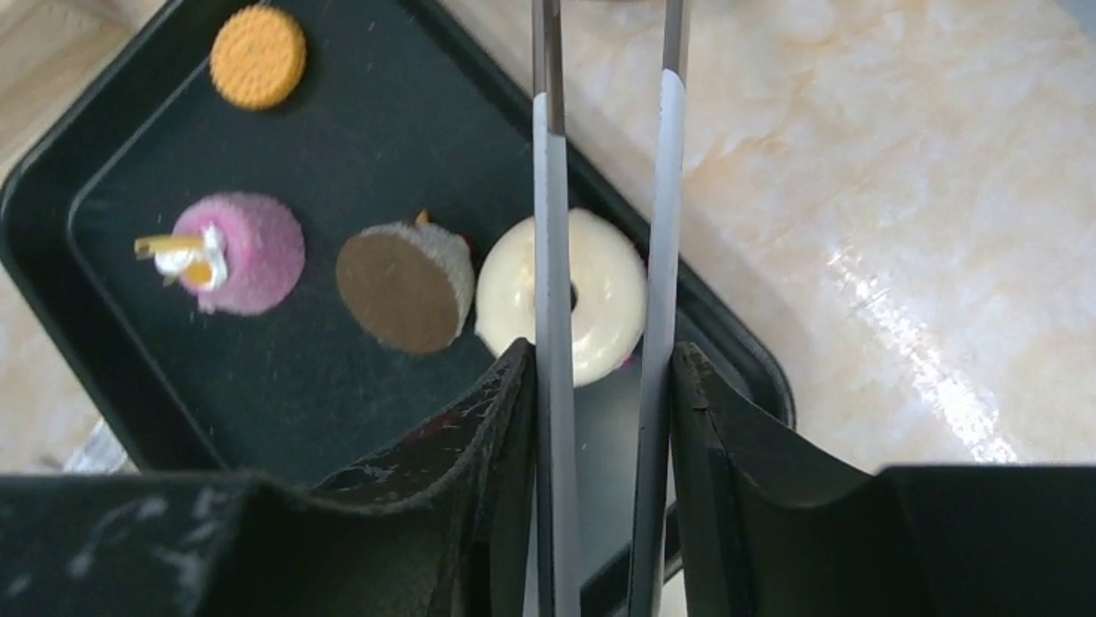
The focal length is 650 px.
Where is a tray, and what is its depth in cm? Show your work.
Location: (274, 393)
Opposite edges: (100, 408), (471, 38)
Size in the image = √((471 − 100)² + (408 − 38)²) = 524 px
Physical size ≈ 24.0 cm
Depth = focal length × physical size ÷ size in the image = 650 × 24.0 ÷ 524 = 29.8 cm
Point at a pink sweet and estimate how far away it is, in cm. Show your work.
Location: (257, 224)
Opposite edges: (238, 193), (238, 314)
Size in the image = 314 − 193 = 121 px
Physical size ≈ 5.5 cm
Depth = focal length × physical size ÷ size in the image = 650 × 5.5 ÷ 121 = 29.5 cm
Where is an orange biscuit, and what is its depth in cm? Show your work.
Location: (262, 48)
Opposite edges: (242, 106), (274, 9)
Size in the image = √((274 − 242)² + (106 − 9)²) = 102 px
Physical size ≈ 4.8 cm
Depth = focal length × physical size ÷ size in the image = 650 × 4.8 ÷ 102 = 30.6 cm
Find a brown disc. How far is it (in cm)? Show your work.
Location: (393, 284)
Opposite edges: (347, 242), (448, 344)
Size in the image = √((448 − 347)² + (344 − 242)²) = 144 px
Physical size ≈ 5.7 cm
Depth = focal length × physical size ÷ size in the image = 650 × 5.7 ÷ 144 = 25.7 cm
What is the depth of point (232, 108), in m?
0.321
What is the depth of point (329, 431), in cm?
29.6
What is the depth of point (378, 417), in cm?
29.2
